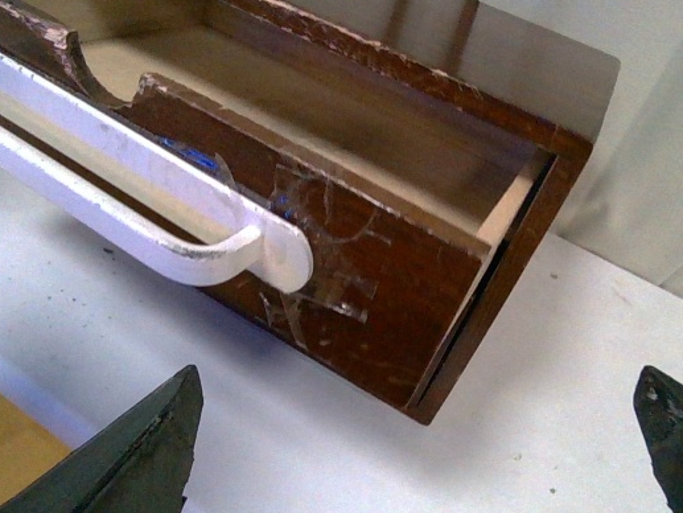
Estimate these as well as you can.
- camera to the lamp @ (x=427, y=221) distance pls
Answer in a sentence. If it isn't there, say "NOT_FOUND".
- NOT_FOUND
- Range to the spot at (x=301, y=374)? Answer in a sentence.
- Relative to the camera, the spot at (x=301, y=374) sits at a depth of 36.4 cm.
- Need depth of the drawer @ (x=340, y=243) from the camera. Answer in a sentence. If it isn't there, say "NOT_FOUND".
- The distance from the camera to the drawer @ (x=340, y=243) is 18.0 cm.
